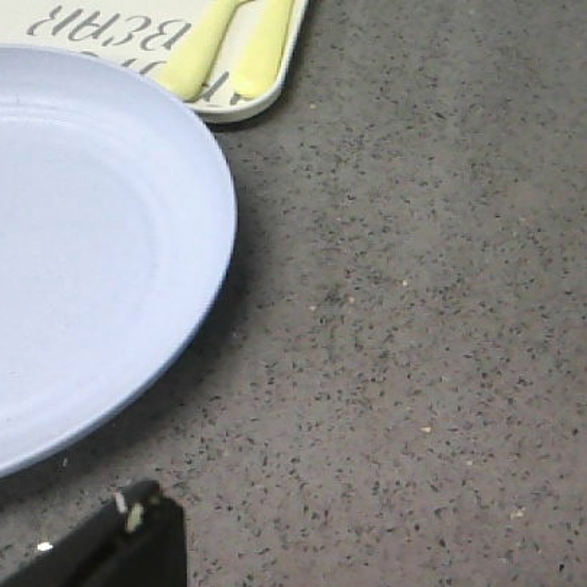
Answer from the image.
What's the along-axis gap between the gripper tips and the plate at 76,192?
Approx. 0.230 metres.
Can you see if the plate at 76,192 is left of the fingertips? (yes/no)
Yes
